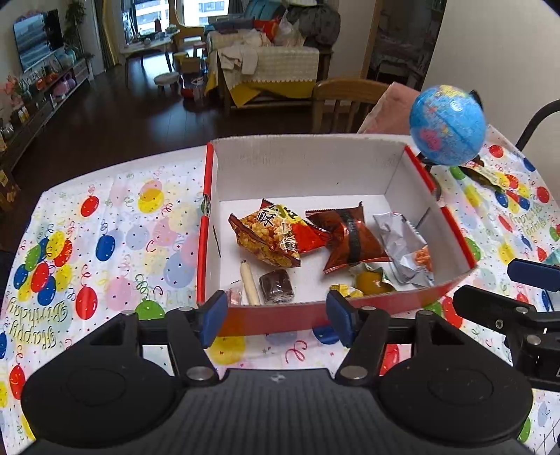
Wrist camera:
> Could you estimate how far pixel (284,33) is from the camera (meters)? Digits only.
1.520
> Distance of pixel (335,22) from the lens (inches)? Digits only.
54.3
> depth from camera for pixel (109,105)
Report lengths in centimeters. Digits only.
215.9
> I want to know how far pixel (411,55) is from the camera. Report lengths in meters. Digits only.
2.529
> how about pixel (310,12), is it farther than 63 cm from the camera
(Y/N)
Y.
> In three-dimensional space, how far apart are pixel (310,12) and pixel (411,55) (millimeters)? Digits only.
2077
